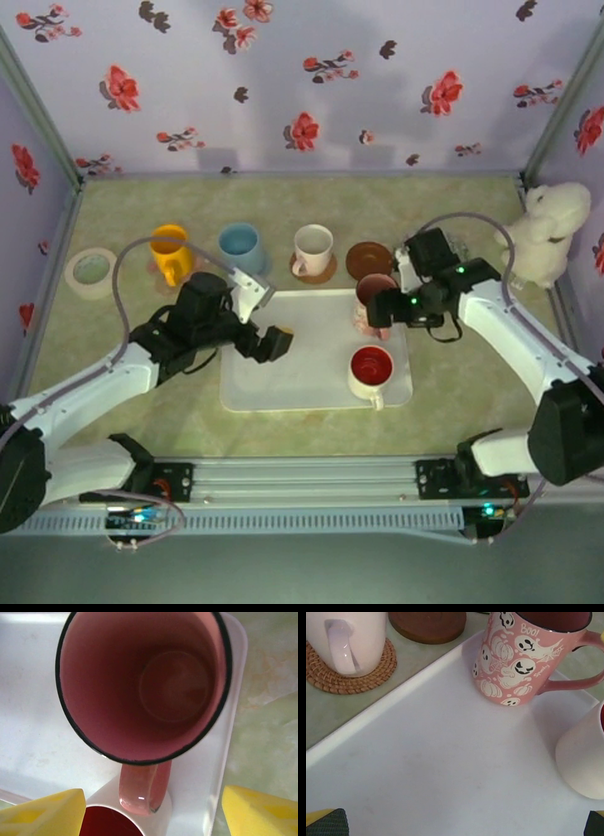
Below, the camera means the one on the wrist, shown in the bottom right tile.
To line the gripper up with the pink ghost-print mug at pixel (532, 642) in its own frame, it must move 3.5 centimetres up.
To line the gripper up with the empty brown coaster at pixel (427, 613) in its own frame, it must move 4.6 centimetres up.
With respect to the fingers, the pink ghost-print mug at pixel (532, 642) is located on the right.
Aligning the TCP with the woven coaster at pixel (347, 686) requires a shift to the left.
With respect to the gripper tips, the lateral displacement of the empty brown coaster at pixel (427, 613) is 5.8 centimetres to the left.
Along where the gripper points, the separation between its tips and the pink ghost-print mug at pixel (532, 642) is 15.2 centimetres.
